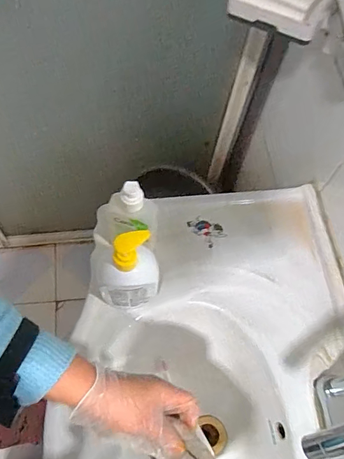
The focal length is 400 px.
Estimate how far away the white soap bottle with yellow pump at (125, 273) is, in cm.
55.6
